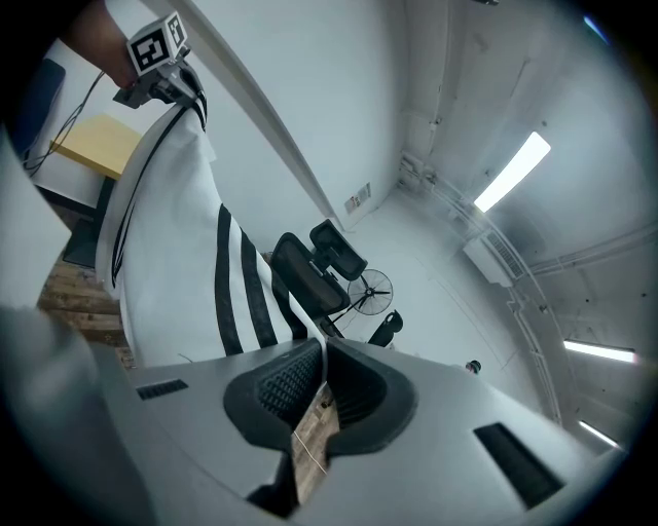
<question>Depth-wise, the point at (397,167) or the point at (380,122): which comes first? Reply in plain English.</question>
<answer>I'd say the point at (380,122).</answer>
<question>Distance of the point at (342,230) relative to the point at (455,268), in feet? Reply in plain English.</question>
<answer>Looks like 8.1 ft.</answer>
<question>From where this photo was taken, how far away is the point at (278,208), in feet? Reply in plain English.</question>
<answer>About 6.1 ft.</answer>
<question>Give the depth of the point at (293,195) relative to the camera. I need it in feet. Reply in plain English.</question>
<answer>Around 6.1 ft.</answer>
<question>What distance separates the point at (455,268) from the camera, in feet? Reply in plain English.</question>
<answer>8.6 ft, roughly.</answer>
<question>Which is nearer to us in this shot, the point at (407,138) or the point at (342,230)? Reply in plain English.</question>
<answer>That would be the point at (407,138).</answer>
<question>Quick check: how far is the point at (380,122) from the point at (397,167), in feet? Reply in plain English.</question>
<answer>Roughly 4.1 ft.</answer>
